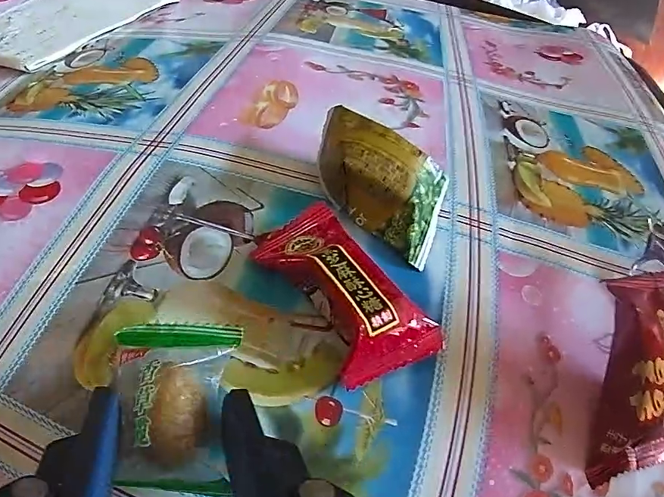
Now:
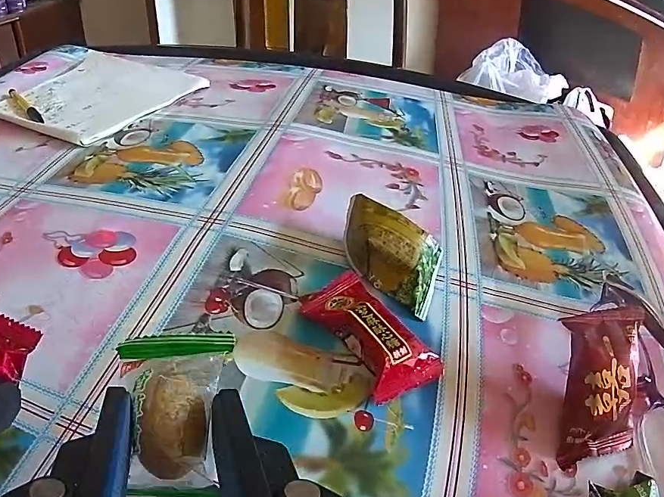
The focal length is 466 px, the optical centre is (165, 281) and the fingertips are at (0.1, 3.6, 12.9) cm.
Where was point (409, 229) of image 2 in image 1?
[402, 149]
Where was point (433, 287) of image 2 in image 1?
[434, 225]
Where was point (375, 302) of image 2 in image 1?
[352, 247]
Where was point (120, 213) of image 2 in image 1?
[52, 142]
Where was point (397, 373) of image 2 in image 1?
[377, 347]
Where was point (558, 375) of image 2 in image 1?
[594, 352]
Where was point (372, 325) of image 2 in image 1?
[345, 279]
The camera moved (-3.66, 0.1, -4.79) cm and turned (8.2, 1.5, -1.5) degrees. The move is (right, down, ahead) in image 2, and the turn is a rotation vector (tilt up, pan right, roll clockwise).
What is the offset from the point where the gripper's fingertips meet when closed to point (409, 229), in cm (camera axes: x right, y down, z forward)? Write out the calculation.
Match in image 1: (402, 149)
Lens distortion: too large to triangulate
Depth: about 21.2 cm
Right of the camera: about 12.4 cm
Down from the camera: about -2.6 cm
From the fingertips = (right, down, depth) - fingertips = (12.4, -2.6, 21.2) - (0.1, 3.6, 12.9) = (12.3, -6.2, 8.3) cm
Between the fingers? no
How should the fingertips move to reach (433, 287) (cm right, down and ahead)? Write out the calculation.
Match in image 1: (434, 225)
Lens distortion: too large to triangulate
Depth: about 21.7 cm
Right of the camera: about 14.1 cm
Down from the camera: about 0.3 cm
From the fingertips = (right, down, depth) - fingertips = (14.1, 0.3, 21.7) - (0.1, 3.6, 12.9) = (14.0, -3.3, 8.8) cm
Between the fingers? no
